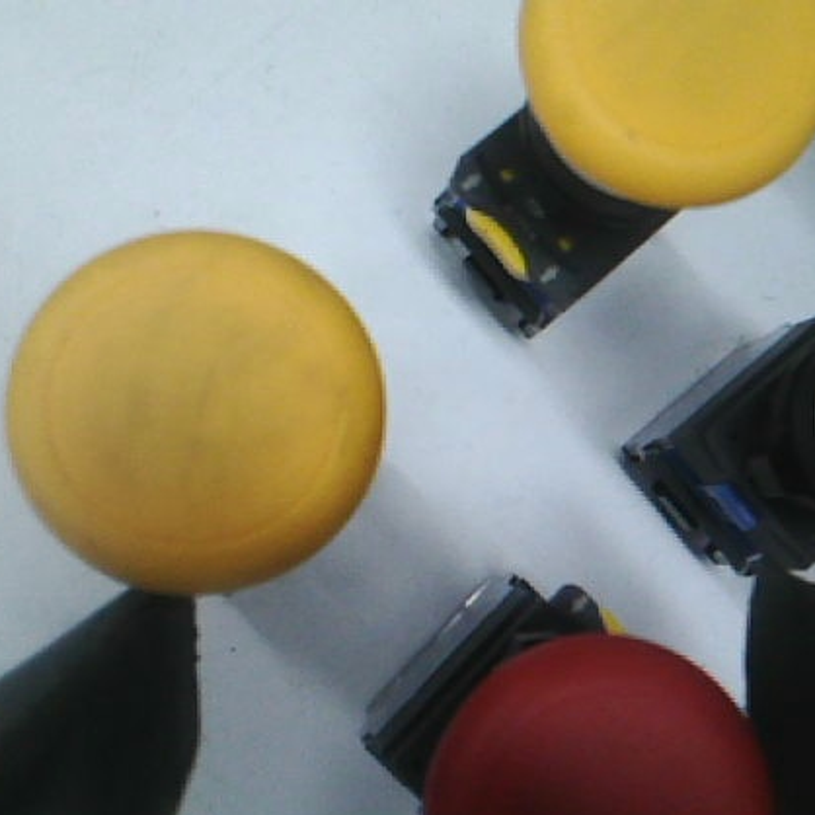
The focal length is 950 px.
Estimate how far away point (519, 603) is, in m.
0.146
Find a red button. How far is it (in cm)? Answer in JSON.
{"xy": [599, 788], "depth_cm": 10.0}
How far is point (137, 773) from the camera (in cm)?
10.0
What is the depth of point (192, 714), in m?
0.116
